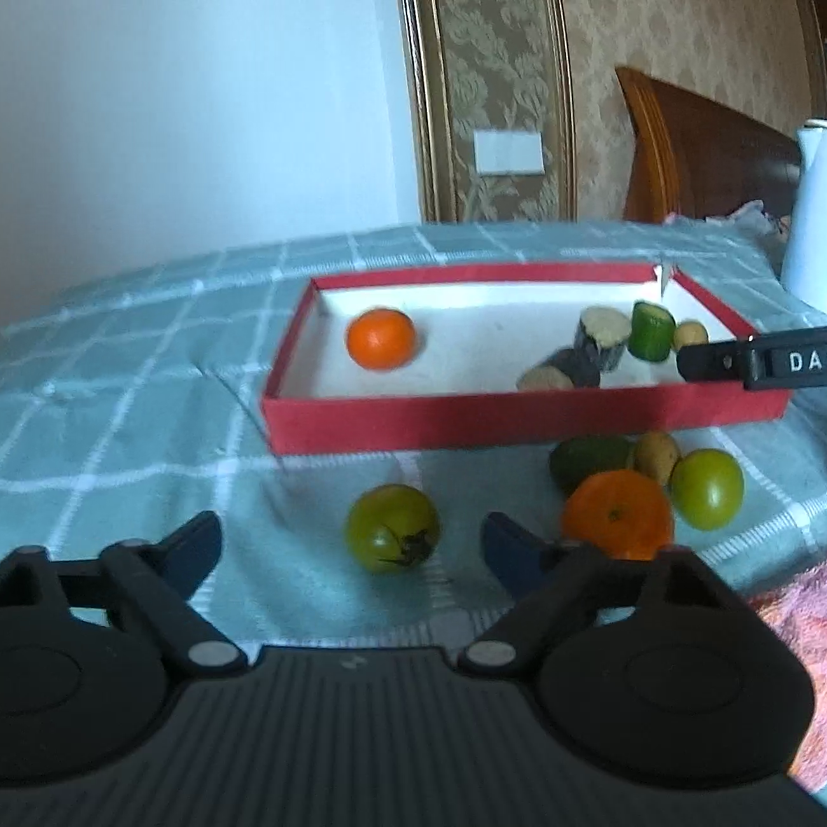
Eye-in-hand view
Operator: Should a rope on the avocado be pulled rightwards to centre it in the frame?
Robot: no
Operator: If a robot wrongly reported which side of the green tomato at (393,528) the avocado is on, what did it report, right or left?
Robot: left
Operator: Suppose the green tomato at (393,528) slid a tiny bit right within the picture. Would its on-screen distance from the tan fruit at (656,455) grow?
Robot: no
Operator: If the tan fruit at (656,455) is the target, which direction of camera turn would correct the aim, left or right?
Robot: right
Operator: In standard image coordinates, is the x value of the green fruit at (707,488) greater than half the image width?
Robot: yes
